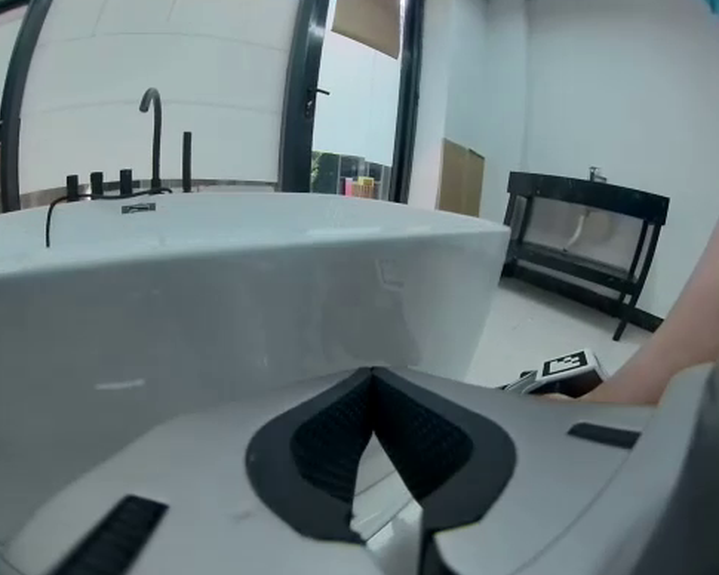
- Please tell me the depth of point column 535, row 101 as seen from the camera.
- The estimated depth of point column 535, row 101 from the camera is 1.20 meters.
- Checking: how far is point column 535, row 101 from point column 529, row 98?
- Taking depth into account, point column 535, row 101 and point column 529, row 98 are 0.06 meters apart.
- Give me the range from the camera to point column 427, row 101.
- Seen from the camera, point column 427, row 101 lies at a depth of 1.30 meters.
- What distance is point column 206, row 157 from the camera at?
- The z-distance from the camera to point column 206, row 157 is 0.94 meters.
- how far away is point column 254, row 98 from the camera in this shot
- Point column 254, row 98 sits 0.92 meters from the camera.
